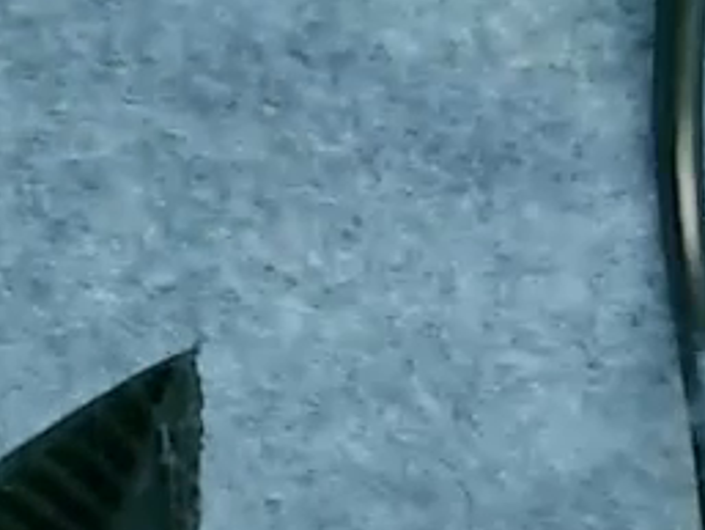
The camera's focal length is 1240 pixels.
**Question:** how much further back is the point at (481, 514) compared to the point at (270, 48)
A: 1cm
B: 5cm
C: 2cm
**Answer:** C: 2cm

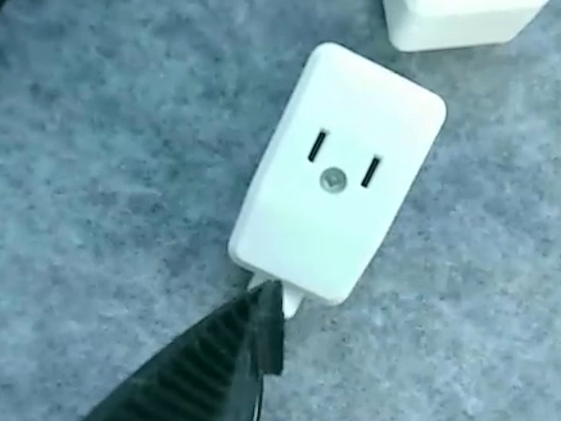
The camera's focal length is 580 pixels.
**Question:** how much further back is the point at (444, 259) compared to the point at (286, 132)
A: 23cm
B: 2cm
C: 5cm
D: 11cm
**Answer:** B: 2cm

